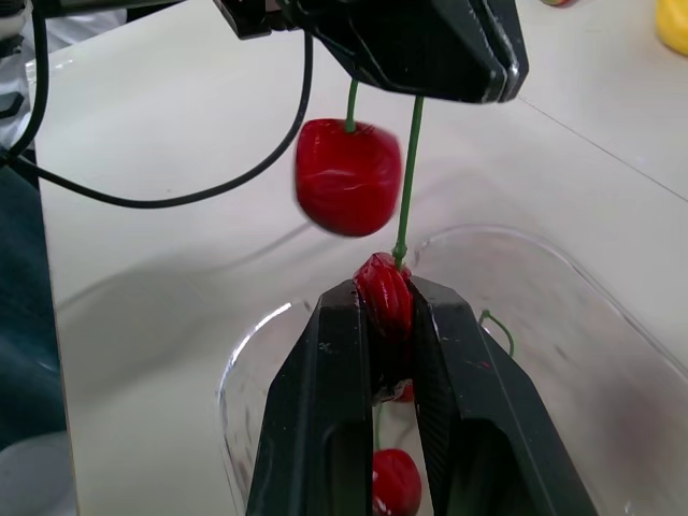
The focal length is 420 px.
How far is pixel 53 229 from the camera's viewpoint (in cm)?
34.0

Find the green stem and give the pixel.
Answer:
(406, 177)

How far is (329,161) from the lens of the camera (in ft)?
0.308

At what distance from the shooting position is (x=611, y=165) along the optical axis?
0.282 m

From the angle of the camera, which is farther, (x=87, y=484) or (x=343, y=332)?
(x=87, y=484)

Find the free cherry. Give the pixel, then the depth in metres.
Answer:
(348, 177), 0.093 metres

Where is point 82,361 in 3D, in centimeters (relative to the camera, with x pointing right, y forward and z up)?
(-16.3, 26.3, -6.5)

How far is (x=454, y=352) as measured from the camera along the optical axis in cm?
6.5

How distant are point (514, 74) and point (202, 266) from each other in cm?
25.3

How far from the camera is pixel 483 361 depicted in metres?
0.064

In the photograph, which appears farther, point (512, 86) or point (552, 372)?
point (552, 372)

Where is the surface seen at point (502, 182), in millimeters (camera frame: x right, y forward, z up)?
(109, 287, 52)

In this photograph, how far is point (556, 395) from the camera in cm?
19.9

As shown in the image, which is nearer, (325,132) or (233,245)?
(325,132)

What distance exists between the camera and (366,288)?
8.5cm

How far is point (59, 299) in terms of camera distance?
298mm

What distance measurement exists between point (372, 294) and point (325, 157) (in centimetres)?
3.3

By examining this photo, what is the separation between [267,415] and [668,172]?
31.6cm

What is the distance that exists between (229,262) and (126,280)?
0.250 ft
